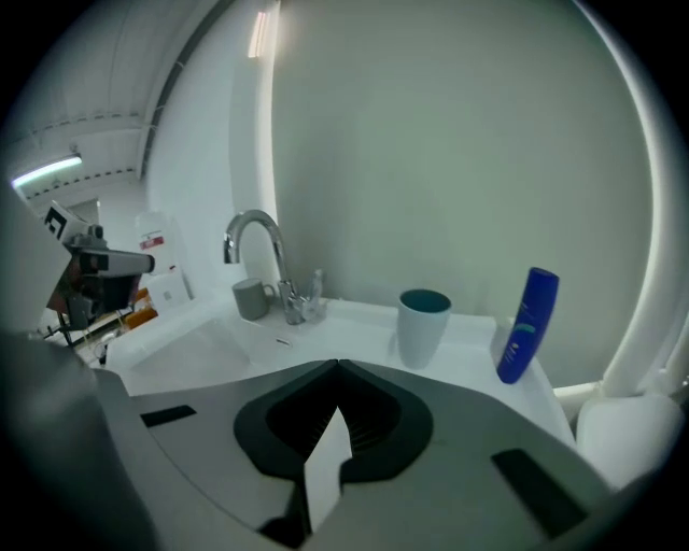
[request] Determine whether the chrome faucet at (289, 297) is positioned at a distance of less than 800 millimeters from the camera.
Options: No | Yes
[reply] Yes
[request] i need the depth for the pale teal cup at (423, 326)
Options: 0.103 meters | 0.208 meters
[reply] 0.208 meters
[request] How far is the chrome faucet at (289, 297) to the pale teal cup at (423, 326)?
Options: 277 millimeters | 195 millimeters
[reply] 277 millimeters
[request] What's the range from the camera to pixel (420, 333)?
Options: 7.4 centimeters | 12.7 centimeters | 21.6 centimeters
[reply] 21.6 centimeters
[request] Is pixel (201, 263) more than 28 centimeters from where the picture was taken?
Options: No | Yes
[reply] Yes
